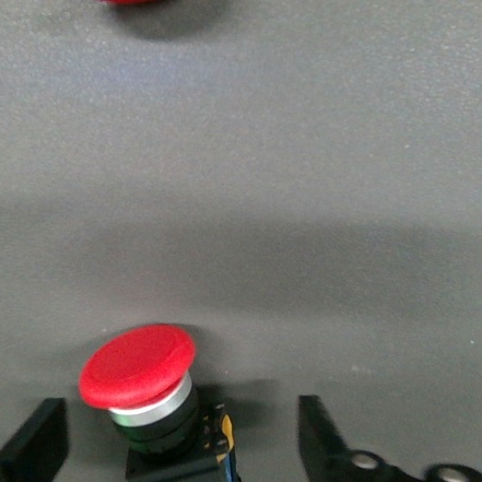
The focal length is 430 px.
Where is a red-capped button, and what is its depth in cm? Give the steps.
Pixel: (143, 363)
Endpoints: (81, 396), (191, 341)
Size in the image = √((191 - 81)² + (396 - 341)²) = 123 px
Physical size ≈ 3.9 cm
Depth = focal length · physical size / size in the image = 430 · 3.9 / 123 = 13.6 cm
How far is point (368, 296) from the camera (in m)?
0.150
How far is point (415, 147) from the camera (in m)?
0.135
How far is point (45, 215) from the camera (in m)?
0.140
